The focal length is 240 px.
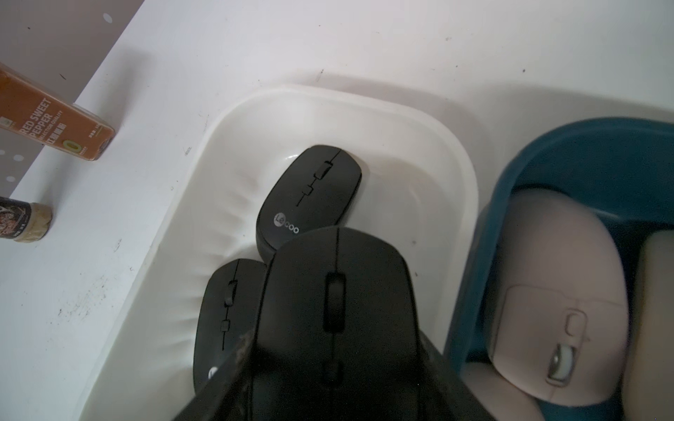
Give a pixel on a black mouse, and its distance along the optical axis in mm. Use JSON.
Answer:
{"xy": [336, 309], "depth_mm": 79}

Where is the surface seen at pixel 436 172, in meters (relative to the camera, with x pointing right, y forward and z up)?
(0.060, 0.139, 0.020)

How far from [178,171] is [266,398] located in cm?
23.1

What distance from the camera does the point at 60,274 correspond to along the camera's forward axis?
0.236m

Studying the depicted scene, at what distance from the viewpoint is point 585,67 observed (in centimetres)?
17.7

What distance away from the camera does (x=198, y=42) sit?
27.6 centimetres

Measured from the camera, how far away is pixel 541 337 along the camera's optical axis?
0.118 m

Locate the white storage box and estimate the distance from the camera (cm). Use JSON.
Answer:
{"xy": [470, 188], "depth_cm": 11.3}

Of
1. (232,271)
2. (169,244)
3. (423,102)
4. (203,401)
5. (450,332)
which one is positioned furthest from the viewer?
(423,102)

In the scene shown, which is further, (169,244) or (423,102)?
(423,102)

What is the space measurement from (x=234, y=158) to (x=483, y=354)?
0.650 feet

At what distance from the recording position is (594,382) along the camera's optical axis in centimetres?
11.3

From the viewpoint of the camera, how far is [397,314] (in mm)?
79

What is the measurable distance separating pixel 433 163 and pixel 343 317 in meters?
0.099

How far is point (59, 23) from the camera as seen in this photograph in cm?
30.6

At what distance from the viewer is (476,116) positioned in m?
0.185

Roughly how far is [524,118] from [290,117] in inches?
6.86

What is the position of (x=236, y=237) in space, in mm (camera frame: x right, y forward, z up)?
(-80, 191, -23)

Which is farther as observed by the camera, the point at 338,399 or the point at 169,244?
the point at 169,244
